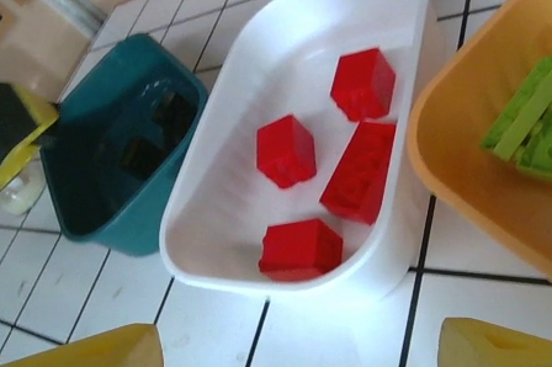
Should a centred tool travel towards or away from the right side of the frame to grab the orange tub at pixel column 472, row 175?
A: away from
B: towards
B: towards
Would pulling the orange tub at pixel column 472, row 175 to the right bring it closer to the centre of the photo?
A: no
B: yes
A: no
